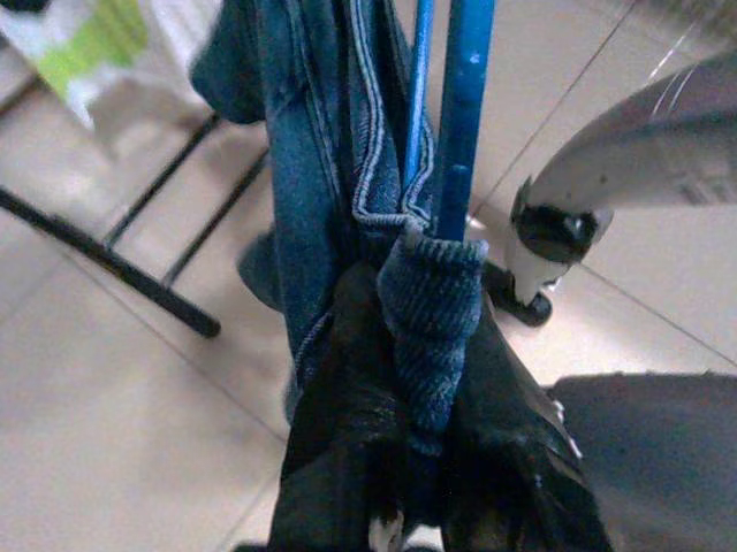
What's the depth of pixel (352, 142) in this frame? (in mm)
About 126 mm
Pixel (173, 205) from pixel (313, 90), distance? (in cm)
About 82.3 cm
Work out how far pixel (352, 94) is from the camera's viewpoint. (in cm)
About 12.7 cm
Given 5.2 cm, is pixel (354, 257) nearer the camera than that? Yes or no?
No
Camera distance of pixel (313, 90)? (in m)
About 0.133 m
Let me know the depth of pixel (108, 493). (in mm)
About 741 mm
